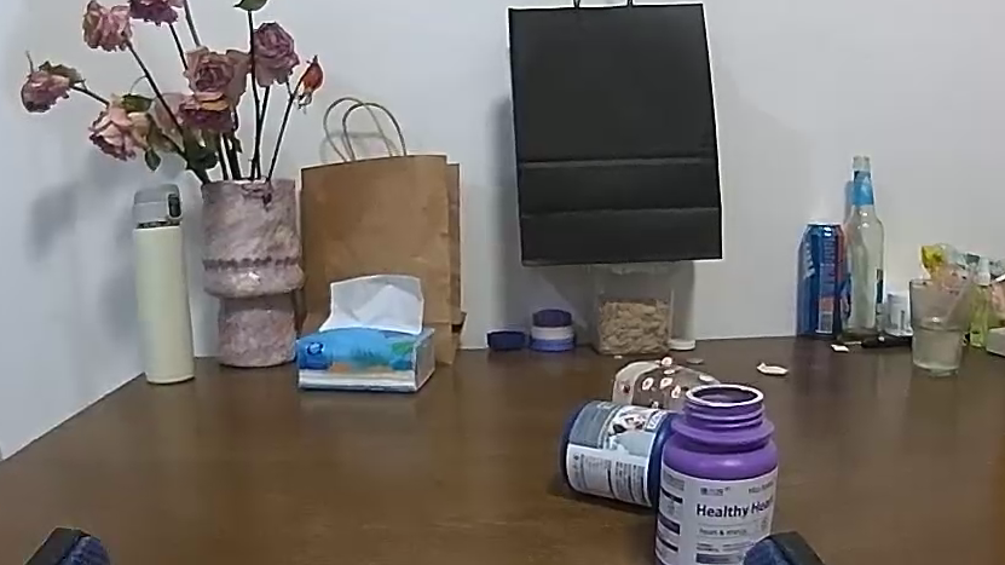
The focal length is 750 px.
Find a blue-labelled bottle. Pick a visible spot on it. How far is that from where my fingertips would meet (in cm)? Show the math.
Where the fingertips would meet: pixel (424, 512), depth ≈ 13.1 cm
Blue-labelled bottle: pixel (612, 451), depth ≈ 45.4 cm
Ahead = object depth − fingertip depth = 45.4 − 13.1 = 32.3 cm
Right of the fingertips ≈ 11.8 cm
Down from the fingertips ≈ 4.9 cm
Total distance = √(ahead² + right² + down²) = √(32.3² + 11.8² + 4.9²) = 34.7 cm
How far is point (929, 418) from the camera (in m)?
0.576
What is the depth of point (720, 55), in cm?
95.2
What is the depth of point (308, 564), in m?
0.405
